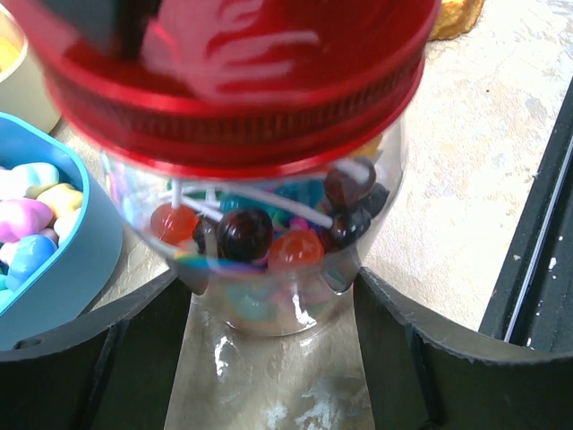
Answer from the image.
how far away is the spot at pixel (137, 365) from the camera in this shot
9.3 cm
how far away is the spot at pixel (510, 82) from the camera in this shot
23.2 cm
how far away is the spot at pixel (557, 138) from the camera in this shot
20.9 cm
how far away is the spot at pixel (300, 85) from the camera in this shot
4.6 cm
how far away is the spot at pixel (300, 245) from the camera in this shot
7.0 cm
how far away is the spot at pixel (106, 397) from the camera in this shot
7.7 cm
